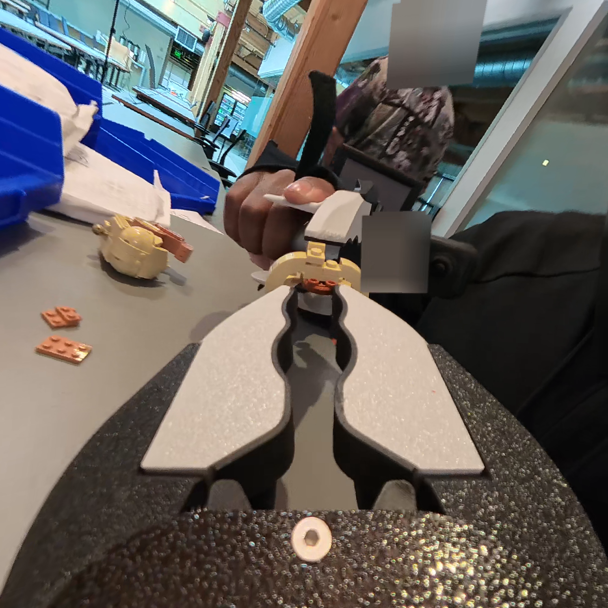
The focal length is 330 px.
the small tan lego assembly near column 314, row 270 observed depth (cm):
14.4
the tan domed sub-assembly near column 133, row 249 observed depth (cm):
30.2
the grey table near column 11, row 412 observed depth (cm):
16.6
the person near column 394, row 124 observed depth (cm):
78.9
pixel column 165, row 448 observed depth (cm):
6.6
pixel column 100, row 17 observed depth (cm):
516.9
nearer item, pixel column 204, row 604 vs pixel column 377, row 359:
pixel column 204, row 604
